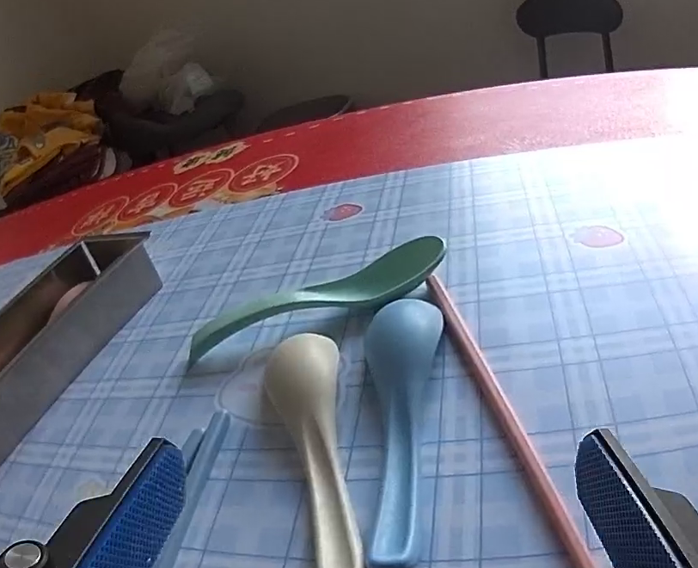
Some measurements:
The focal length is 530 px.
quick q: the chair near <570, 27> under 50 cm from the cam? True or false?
False
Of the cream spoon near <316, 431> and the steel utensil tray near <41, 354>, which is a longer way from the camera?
The steel utensil tray
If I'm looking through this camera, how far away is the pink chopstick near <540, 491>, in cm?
15.9 cm
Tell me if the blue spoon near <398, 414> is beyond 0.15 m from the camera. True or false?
True
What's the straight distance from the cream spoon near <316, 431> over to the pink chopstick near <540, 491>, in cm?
8.8 cm
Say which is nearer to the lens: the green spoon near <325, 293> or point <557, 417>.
Point <557, 417>
